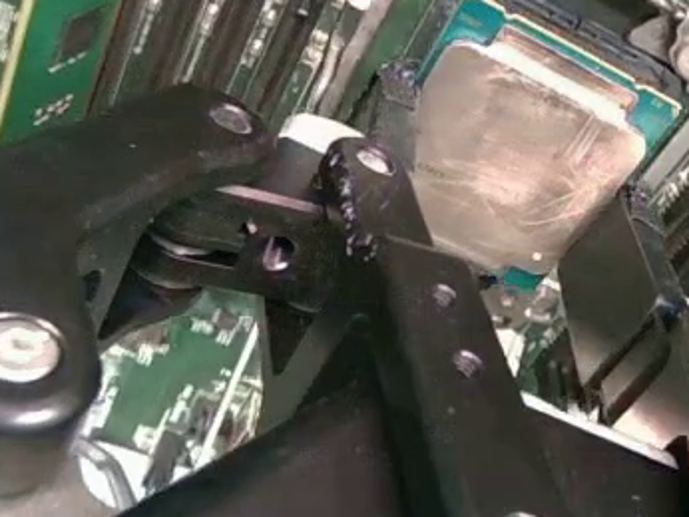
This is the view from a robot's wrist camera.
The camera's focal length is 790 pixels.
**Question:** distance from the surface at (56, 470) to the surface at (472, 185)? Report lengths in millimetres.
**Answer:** The distance is about 97 millimetres.

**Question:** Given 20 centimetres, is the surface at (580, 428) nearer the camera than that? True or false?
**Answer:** true

